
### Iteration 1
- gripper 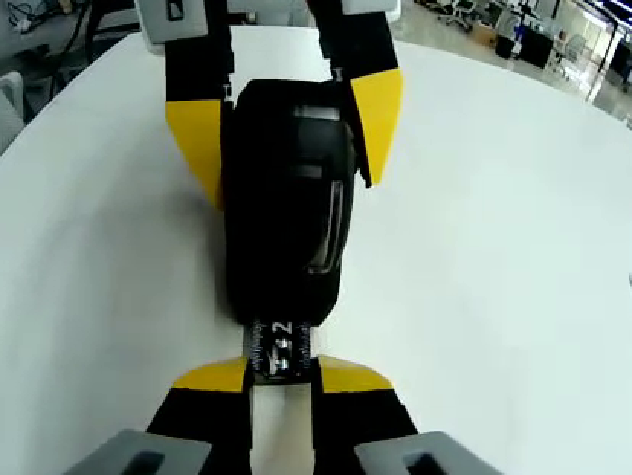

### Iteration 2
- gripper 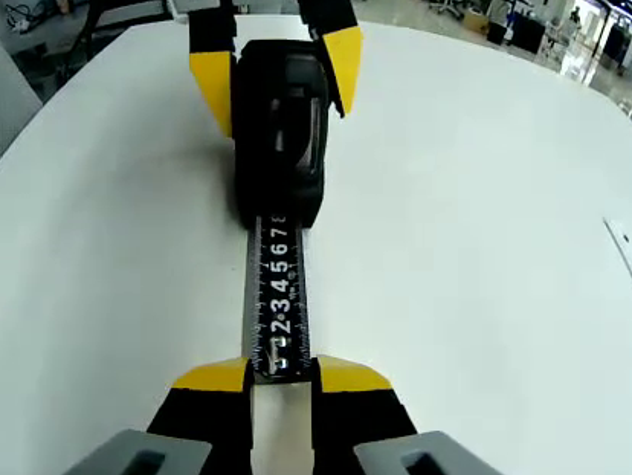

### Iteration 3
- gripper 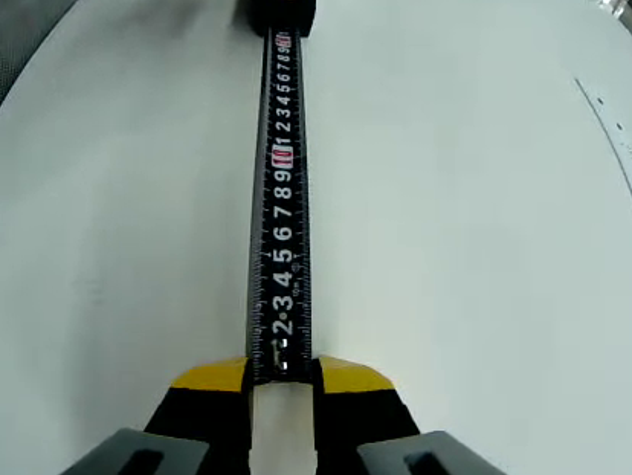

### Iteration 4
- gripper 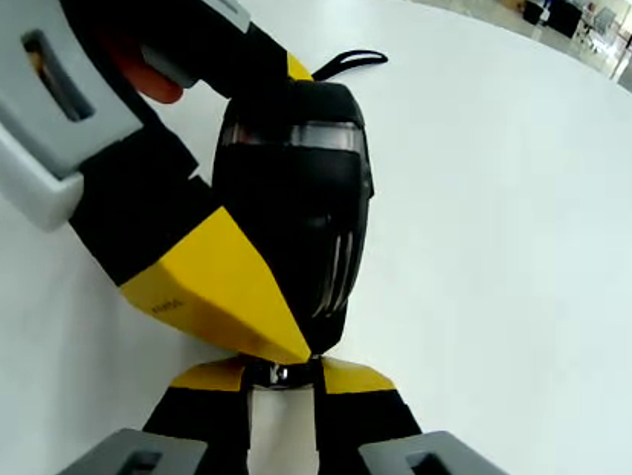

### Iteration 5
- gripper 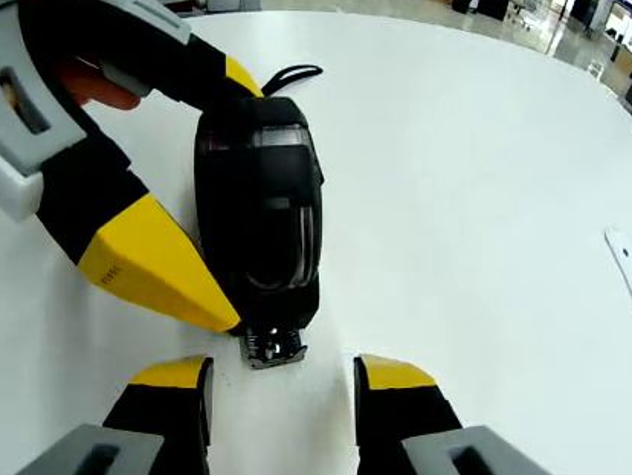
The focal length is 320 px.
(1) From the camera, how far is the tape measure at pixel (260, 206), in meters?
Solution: 0.105
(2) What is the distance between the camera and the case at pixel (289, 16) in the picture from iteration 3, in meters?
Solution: 0.184
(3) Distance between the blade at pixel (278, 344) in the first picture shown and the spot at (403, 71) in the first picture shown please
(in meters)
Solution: 0.363
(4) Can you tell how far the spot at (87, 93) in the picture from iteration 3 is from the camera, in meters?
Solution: 0.176
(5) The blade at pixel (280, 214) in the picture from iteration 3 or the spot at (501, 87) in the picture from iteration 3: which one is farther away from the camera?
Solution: spot at (501, 87) in the picture from iteration 3
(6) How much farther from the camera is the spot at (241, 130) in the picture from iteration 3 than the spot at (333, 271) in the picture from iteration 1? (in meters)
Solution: 0.048
